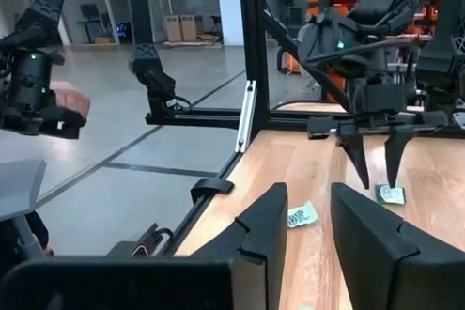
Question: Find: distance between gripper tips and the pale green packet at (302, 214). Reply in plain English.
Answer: I estimate 29.1 cm.

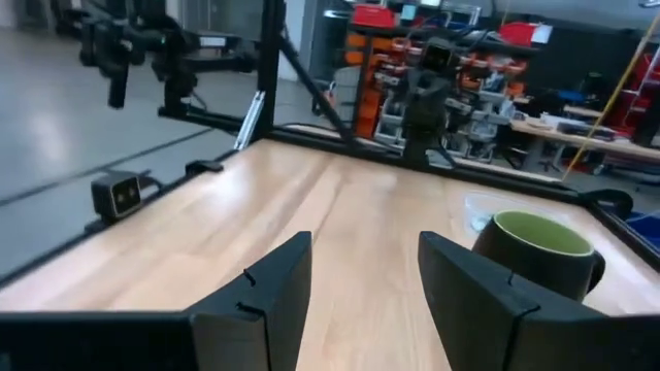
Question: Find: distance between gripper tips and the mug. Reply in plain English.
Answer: I estimate 25.0 cm.

